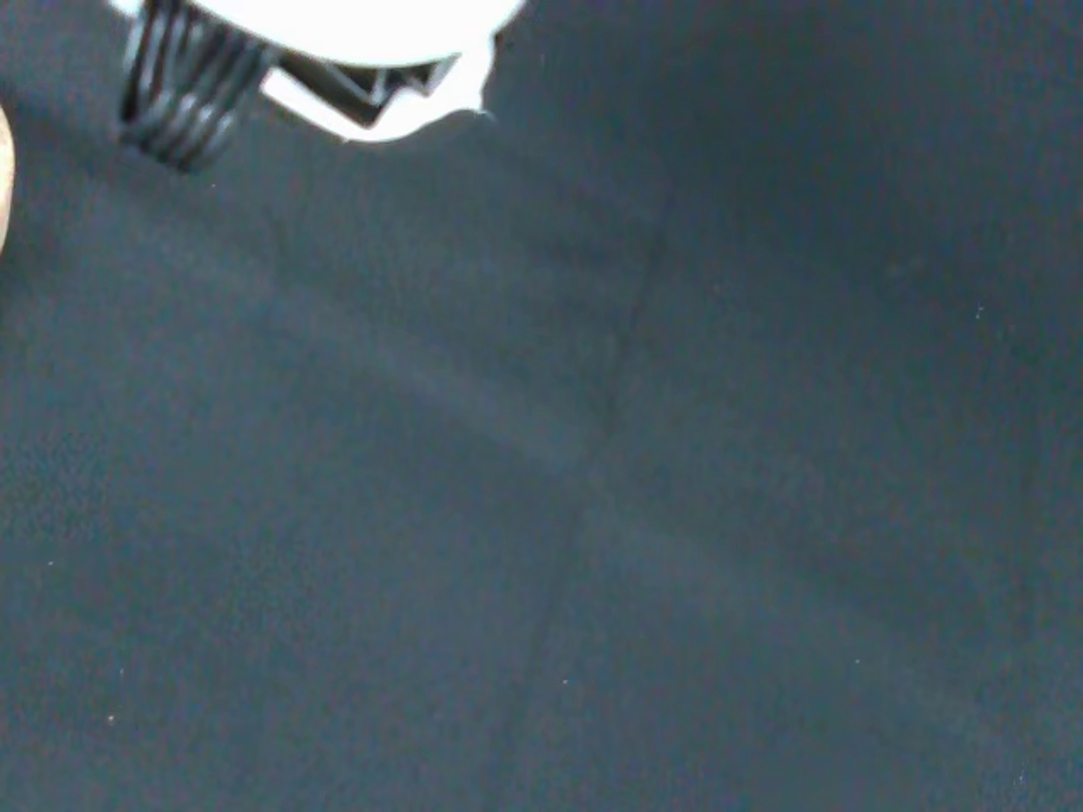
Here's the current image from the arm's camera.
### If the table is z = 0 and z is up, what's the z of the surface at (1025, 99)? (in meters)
0.00

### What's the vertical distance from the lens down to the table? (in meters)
0.29

